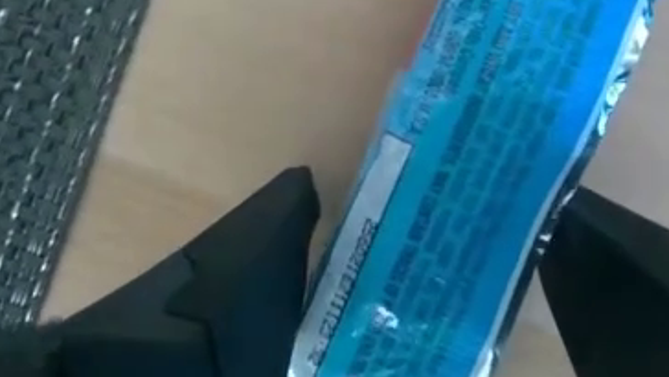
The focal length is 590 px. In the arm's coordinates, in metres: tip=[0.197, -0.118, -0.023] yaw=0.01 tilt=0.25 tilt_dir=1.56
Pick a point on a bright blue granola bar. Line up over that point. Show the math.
Bright blue granola bar: at (522, 127)
Spot straight below the gripper: (416, 209)
Error right in the image ≈ 0.012 m
Error up in the image ≈ 0.019 m
Image right, in the arm's axes = (cos(yaw), sin(yaw)) = (cos(0.01), sin(0.01)) = (1.000, 0.010)
Image up, in the arm's axes = (-sin(yaw), cos(yaw)) = (-0.010, 1.000)
Move = error right * image right + error up * image up = 0.012 * (1.000, 0.010) + 0.019 * (-0.010, 1.000) = (0.012, 0.019) m
Target = tip + move = (0.197, -0.118) + (0.012, 0.019) = (0.209, -0.099) m
Distance to move = sqrt(0.012^2 + 0.019^2) = 0.022 m
Lined up before the move (within 0.02 m)? 0.022 >= 0.02, so no
